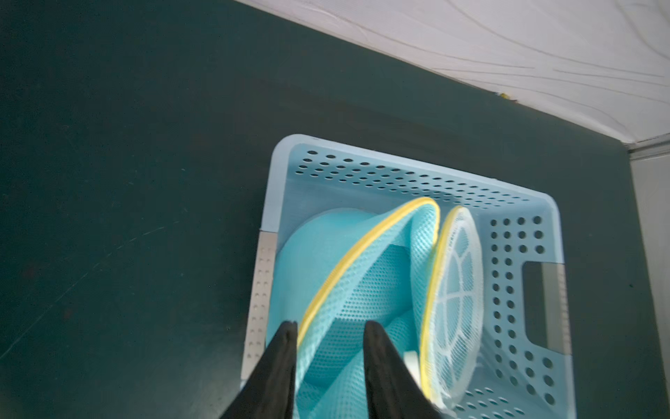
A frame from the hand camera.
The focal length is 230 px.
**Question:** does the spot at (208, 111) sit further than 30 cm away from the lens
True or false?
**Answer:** false

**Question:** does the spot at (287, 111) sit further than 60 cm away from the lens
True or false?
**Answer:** false

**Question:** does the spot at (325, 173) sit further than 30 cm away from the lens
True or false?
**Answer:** false

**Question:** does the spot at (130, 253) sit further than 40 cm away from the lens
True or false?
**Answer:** false

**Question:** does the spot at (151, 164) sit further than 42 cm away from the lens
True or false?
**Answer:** false

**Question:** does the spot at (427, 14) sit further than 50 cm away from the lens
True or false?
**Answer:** false

